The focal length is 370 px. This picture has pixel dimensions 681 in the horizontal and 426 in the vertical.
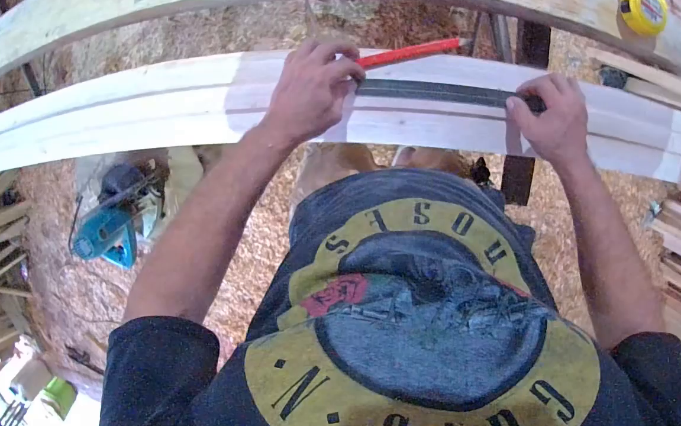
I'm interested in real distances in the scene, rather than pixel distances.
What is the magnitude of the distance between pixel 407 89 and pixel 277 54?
0.183 m

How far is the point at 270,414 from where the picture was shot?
15.9cm

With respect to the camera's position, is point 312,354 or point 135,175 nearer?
point 312,354

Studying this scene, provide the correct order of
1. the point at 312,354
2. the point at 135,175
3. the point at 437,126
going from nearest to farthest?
the point at 312,354 → the point at 437,126 → the point at 135,175

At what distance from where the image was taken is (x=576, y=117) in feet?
1.239

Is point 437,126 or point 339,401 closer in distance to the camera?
point 339,401

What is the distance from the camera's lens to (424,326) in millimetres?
216

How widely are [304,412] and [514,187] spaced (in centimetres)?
51.6

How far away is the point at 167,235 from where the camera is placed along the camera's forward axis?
32.0 centimetres

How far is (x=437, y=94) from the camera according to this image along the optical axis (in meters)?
0.465

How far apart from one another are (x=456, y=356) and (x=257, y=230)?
133.1 centimetres

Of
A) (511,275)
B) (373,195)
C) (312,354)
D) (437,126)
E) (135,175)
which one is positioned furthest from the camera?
(135,175)

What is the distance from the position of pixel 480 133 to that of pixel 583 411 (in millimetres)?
409

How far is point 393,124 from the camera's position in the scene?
49.4 cm

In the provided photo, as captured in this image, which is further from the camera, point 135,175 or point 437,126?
point 135,175

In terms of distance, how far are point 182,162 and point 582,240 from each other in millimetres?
765

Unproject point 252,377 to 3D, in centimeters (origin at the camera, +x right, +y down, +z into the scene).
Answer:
(-5.0, 8.7, 18.0)

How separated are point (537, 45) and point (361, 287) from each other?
46.6 centimetres

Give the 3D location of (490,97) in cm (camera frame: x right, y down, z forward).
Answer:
(20.2, -16.4, 45.8)

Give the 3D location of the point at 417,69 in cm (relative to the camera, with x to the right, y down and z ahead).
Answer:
(9.8, -19.6, 45.7)

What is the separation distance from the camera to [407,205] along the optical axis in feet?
0.959

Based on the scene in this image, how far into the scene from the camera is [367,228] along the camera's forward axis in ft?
0.919

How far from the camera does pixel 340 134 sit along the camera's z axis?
20.12 inches
